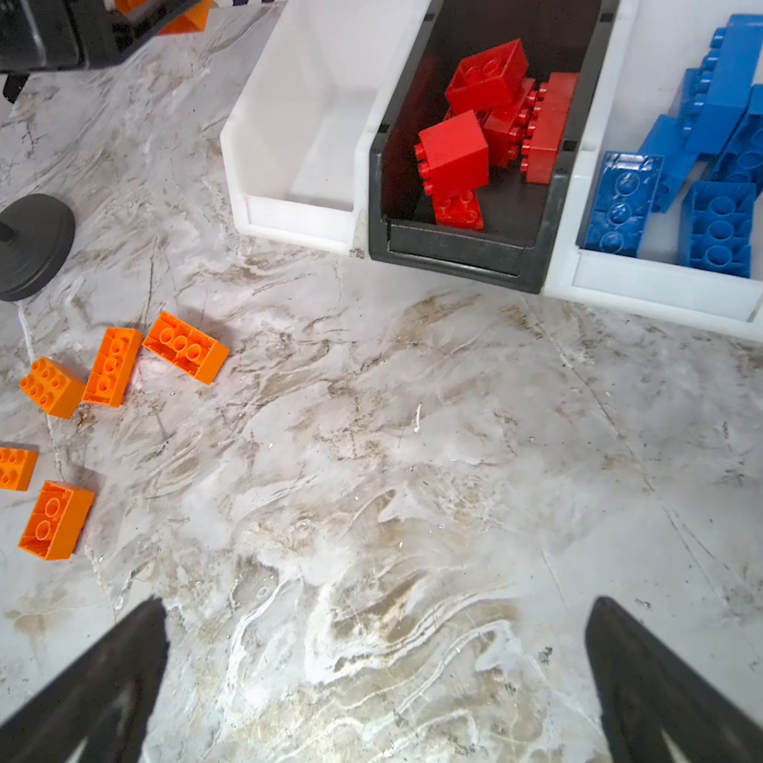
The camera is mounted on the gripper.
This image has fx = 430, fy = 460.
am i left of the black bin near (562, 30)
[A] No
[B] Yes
B
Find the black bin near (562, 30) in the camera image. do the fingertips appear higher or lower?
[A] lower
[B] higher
A
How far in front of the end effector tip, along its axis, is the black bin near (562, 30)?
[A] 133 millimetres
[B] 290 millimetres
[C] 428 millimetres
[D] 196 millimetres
B
